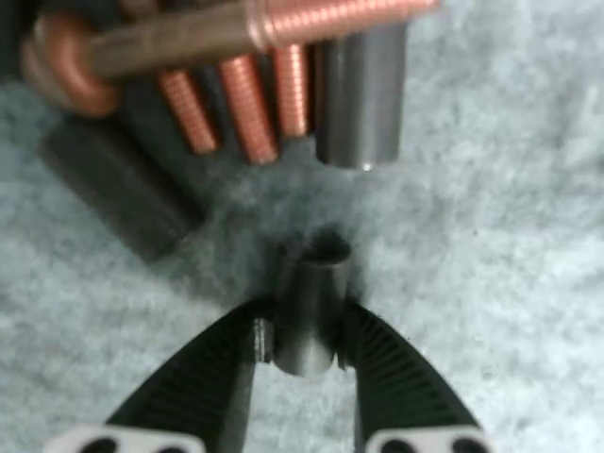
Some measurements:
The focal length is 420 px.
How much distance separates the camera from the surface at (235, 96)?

~0.087m

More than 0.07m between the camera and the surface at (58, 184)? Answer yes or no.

Yes

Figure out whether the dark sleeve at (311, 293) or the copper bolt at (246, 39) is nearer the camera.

The copper bolt

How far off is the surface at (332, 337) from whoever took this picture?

~0.112m

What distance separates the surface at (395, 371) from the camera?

~0.095m

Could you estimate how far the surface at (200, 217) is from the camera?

~0.106m

